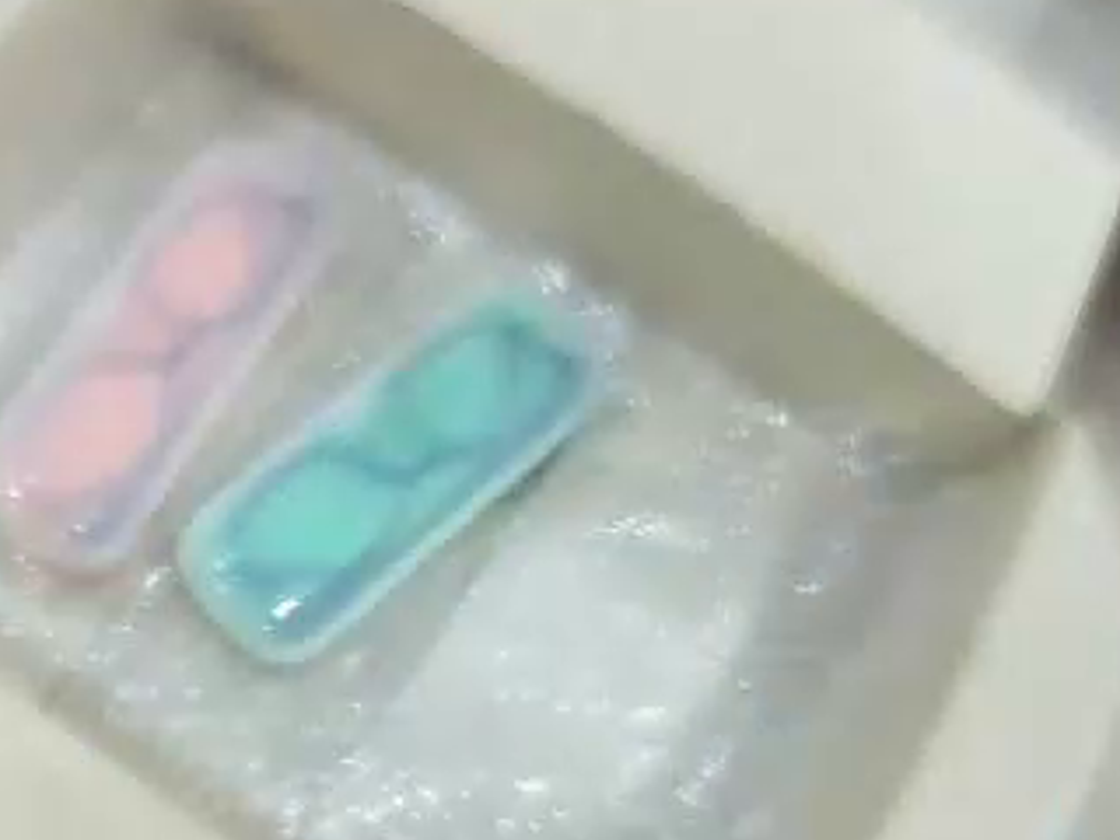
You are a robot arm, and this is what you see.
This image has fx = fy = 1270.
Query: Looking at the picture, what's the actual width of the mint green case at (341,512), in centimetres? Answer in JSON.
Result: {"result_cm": 6.4}
